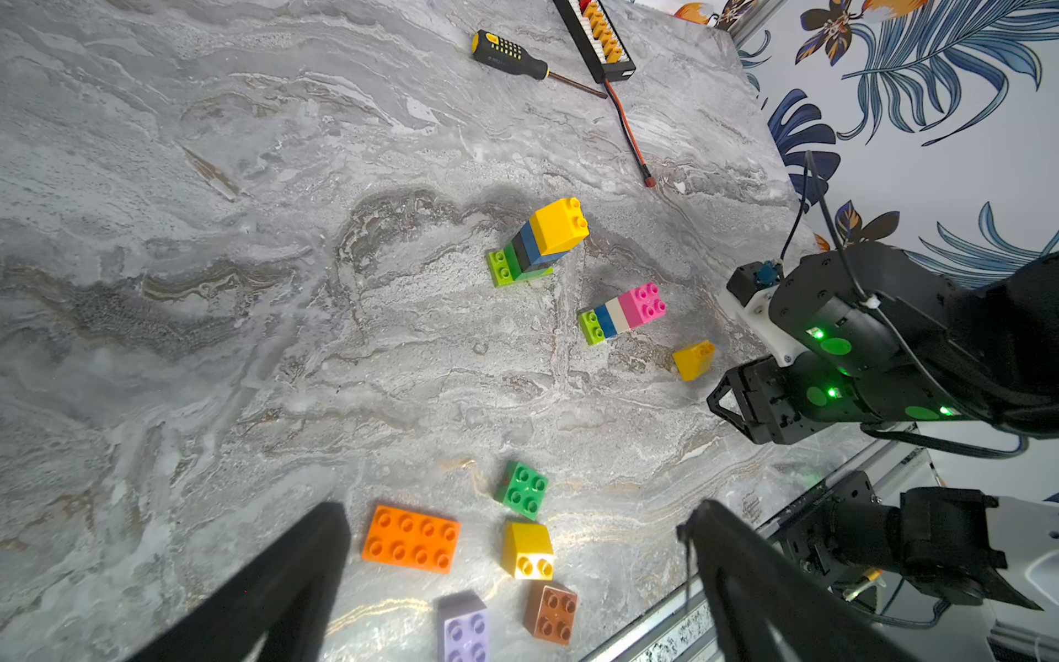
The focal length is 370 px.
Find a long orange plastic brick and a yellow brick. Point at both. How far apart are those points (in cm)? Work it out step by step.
Long orange plastic brick: at (410, 539), depth ≈ 26.3 cm
Yellow brick: at (560, 226), depth ≈ 29.1 cm
Gap in the image plane ≈ 24.1 cm
Depth gap = 29.1 - 26.3 = 2.8 cm
Distance = √(gap in the image plane² + depth gap²) = √(24.1² + 2.8²) = 24.3 cm
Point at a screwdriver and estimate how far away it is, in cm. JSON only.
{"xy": [494, 51], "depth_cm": 41.1}
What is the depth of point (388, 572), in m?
0.262
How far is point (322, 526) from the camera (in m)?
0.085
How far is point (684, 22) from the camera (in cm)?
66.1
